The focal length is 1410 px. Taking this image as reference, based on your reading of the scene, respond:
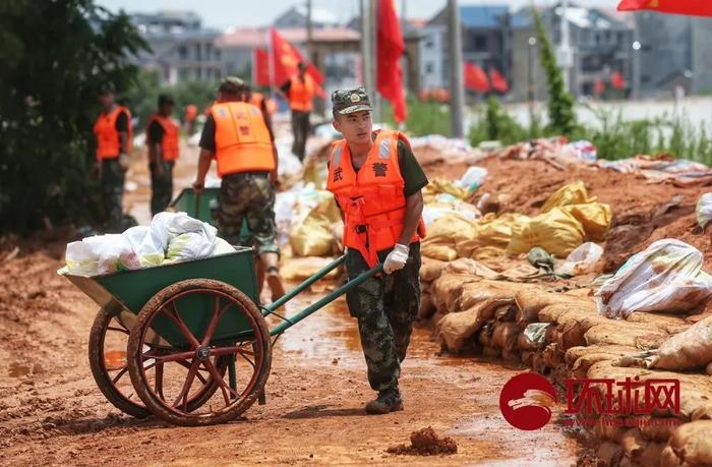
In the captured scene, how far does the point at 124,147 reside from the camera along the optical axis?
1612cm

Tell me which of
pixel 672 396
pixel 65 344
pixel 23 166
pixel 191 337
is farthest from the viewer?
pixel 23 166

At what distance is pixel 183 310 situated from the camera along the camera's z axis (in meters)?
6.84

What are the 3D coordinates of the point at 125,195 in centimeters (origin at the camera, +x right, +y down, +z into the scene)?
(-446, -73, 2734)

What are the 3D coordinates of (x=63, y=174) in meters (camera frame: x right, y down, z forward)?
(-3.69, -0.74, 17.81)

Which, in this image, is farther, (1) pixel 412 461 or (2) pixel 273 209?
(2) pixel 273 209

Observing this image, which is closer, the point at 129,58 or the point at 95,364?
the point at 95,364

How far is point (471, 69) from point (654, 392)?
66.9 metres

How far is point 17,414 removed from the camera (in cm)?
752

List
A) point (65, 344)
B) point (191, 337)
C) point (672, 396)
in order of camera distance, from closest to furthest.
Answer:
point (672, 396)
point (191, 337)
point (65, 344)

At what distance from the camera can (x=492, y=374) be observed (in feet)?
26.6

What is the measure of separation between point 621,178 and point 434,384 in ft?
16.6

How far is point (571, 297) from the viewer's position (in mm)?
8438

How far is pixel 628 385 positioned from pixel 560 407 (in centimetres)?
117

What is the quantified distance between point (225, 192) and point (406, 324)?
11.7ft

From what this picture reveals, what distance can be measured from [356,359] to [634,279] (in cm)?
208

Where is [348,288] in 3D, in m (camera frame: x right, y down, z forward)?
(-0.04, 0.27, 6.86)

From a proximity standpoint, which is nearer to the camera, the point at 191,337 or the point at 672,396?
the point at 672,396

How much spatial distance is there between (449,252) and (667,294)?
3.66m

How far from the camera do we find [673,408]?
17.8ft

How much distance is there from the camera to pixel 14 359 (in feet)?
31.6

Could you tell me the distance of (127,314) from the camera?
6.97 meters

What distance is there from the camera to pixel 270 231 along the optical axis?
35.1ft
